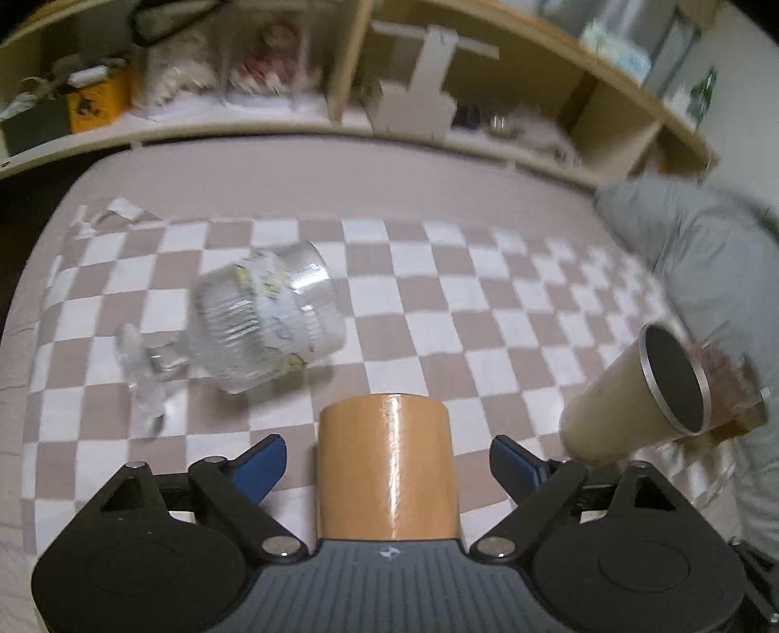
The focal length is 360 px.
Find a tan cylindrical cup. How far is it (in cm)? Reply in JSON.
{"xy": [385, 458], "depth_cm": 15.4}
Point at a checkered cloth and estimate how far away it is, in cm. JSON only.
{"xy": [496, 324], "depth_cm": 30.1}
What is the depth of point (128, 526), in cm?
5.5
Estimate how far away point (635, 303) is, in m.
0.39
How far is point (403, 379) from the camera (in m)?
0.25
